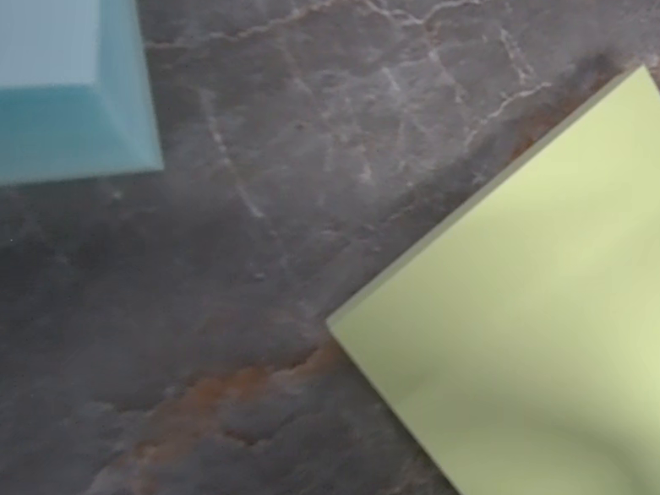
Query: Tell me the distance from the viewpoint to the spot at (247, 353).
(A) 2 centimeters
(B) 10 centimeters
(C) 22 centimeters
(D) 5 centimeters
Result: (B)
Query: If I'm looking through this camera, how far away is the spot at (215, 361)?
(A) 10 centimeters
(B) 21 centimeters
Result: (A)
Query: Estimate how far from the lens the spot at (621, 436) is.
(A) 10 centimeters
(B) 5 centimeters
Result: (A)
